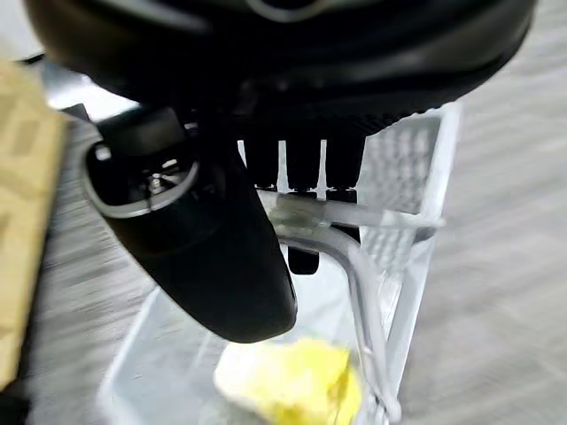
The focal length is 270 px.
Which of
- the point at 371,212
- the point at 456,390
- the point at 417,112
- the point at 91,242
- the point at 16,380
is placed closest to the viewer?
the point at 417,112

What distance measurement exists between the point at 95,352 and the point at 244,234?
829mm

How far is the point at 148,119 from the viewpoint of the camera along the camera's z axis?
5.4 centimetres

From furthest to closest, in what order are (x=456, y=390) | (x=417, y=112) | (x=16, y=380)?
(x=16, y=380) → (x=456, y=390) → (x=417, y=112)

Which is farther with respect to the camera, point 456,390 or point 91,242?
point 91,242

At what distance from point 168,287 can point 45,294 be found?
100.1 centimetres

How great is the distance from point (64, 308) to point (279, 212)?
3.090 ft

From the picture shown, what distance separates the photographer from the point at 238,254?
0.219ft

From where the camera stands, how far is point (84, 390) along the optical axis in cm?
62.2

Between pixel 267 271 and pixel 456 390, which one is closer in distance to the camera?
pixel 267 271

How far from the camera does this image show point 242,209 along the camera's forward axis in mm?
64

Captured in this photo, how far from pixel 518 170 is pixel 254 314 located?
87.3 cm

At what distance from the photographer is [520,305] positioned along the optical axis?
0.523m

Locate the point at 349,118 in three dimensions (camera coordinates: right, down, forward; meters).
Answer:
(0.015, -0.023, 0.061)

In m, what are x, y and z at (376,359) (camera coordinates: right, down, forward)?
(0.053, 0.079, 0.153)

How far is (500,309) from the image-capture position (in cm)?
52.8

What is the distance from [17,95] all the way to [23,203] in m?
0.464

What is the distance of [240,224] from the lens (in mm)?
64

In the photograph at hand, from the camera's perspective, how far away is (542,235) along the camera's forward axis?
1.917 ft

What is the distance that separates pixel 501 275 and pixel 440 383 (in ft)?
0.854

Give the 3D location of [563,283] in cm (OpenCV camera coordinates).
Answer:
(55.8, 12.5, 52.6)

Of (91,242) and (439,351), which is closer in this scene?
(439,351)

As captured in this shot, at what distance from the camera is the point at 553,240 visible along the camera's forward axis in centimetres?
57.4
